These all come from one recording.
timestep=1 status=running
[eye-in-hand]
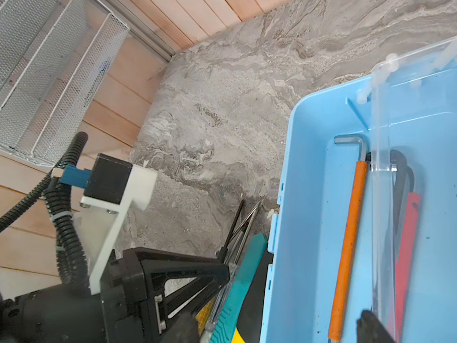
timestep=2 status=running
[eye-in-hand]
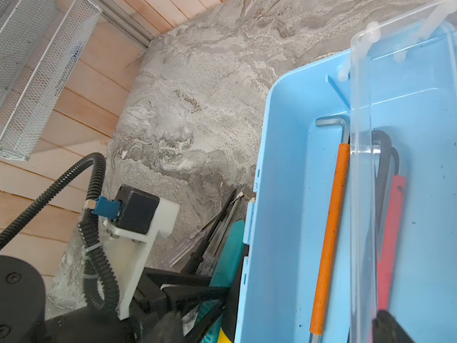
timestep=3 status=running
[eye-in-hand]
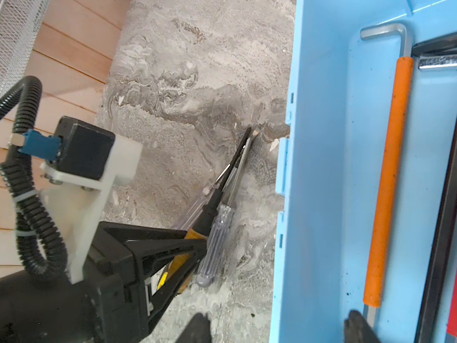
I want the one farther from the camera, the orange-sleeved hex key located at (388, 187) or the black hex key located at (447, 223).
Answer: The orange-sleeved hex key
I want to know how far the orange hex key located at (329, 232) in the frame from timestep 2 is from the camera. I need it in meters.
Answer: 0.245 m
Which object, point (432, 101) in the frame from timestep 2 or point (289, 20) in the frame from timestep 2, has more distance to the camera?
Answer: Point (289, 20) in the frame from timestep 2
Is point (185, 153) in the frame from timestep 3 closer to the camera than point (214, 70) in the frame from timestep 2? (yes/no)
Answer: Yes
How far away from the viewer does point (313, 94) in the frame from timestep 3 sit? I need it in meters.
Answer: 0.182 m
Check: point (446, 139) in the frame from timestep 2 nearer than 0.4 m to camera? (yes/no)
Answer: Yes
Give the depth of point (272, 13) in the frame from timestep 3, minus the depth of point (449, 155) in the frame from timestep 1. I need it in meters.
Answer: 0.084 m
